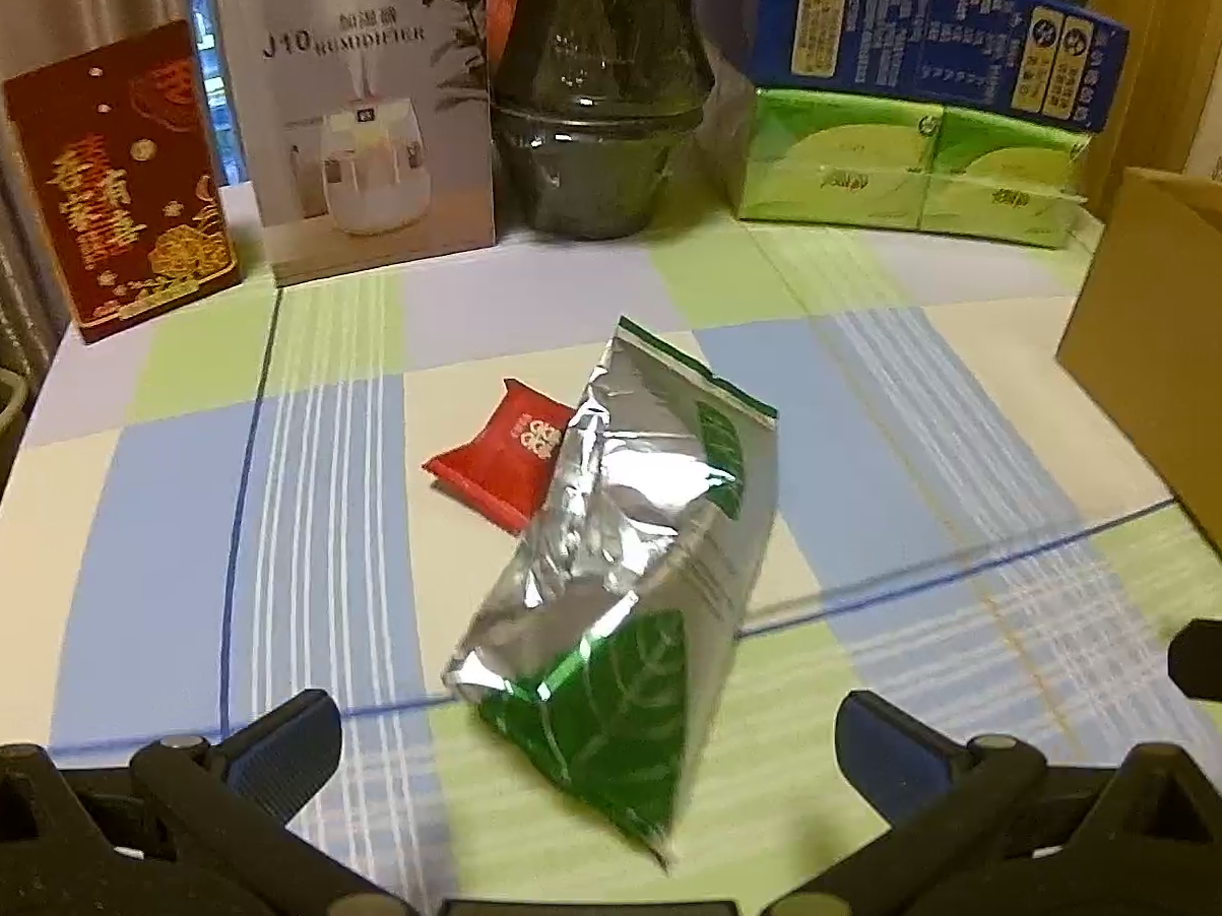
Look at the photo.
For the small red packet at pixel (501, 474) to get to the green label at pixel (726, 465), it must be dragged across the image to the right.
Vertical direction in the photo, the foil pouch at pixel (596, 653) to the small red packet at pixel (501, 474): up.
Toward the foil pouch at pixel (596, 653), the green label at pixel (726, 465) needs a camera-frame move of 1.7 inches left, 2.1 inches down and 1.9 inches back.
